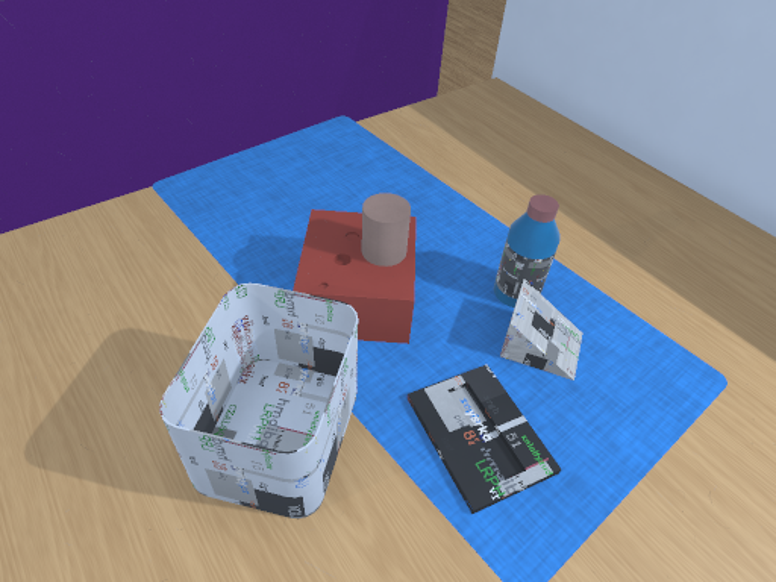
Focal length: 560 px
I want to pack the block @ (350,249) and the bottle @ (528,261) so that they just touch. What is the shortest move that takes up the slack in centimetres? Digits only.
10.0
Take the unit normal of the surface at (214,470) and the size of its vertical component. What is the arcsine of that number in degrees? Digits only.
0
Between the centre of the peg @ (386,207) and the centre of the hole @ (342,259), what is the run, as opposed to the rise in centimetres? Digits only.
4.7
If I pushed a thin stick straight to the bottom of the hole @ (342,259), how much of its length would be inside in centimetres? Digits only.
0.8
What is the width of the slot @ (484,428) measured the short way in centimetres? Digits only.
2.3
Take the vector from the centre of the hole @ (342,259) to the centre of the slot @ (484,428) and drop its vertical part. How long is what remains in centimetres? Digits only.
21.5
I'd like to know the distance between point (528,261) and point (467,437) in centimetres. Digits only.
19.9
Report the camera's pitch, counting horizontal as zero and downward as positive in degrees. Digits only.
46
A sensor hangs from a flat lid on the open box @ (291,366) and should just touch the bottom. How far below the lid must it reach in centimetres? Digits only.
11.2
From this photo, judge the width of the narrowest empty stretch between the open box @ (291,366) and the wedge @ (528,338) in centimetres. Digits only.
15.9
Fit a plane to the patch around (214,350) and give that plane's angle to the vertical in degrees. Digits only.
0
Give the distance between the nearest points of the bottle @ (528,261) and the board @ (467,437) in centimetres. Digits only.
9.8
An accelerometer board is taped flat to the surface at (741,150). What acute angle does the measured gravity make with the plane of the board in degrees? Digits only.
0
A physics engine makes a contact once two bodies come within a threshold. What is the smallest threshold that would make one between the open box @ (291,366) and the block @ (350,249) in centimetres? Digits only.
3.8
